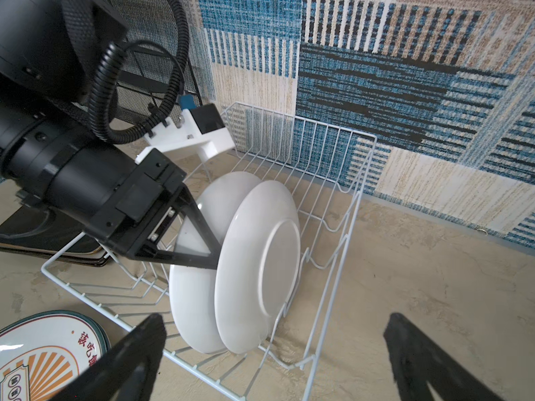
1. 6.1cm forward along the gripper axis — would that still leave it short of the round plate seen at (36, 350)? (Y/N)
Y
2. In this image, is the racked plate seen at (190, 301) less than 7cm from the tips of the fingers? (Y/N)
N
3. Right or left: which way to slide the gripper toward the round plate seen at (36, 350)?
Left
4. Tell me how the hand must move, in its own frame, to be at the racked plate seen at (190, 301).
Left 7.6cm, down 8.4cm and forward 8.6cm
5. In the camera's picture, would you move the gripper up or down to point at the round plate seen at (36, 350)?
Down
